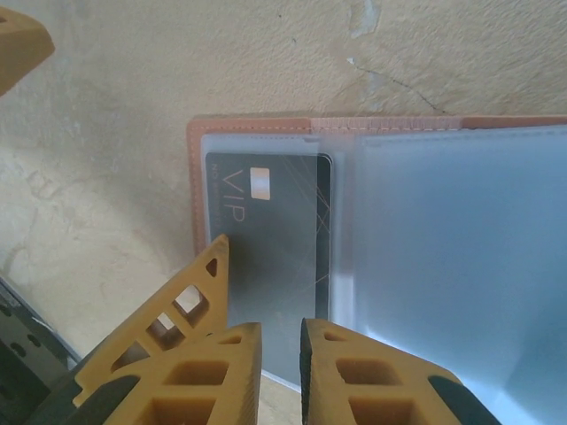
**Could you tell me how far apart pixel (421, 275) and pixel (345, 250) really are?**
2.3cm.

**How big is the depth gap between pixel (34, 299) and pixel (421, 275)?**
21.4cm.

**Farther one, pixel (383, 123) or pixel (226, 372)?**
Pixel (383, 123).

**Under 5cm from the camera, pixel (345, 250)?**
No.

